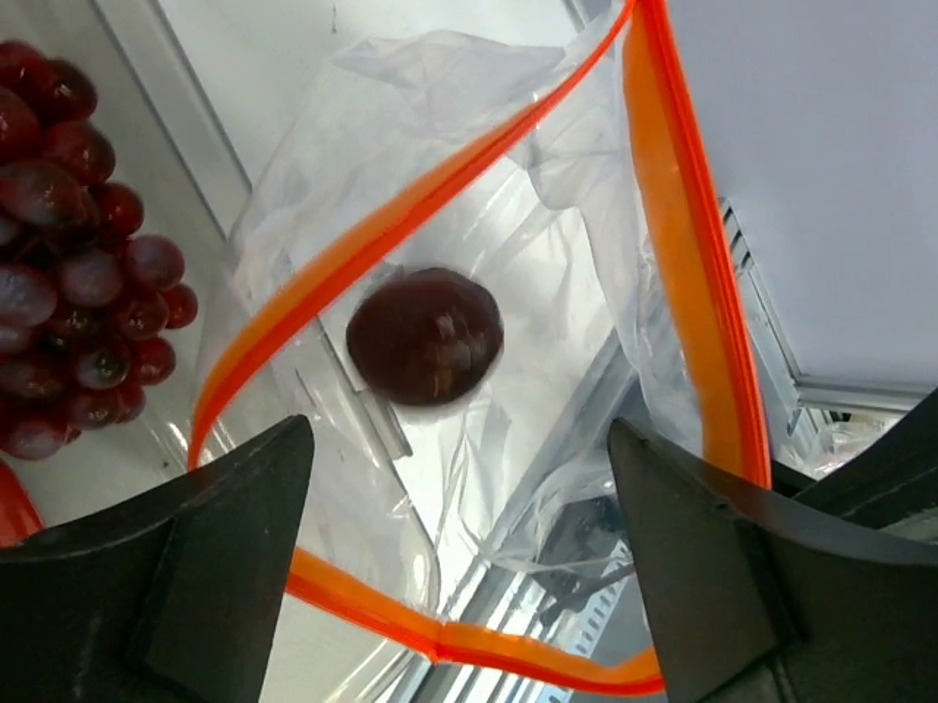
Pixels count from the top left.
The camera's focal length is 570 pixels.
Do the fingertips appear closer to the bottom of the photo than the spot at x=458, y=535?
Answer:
no
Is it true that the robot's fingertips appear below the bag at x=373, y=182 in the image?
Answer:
yes
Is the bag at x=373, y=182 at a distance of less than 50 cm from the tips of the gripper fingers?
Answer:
yes
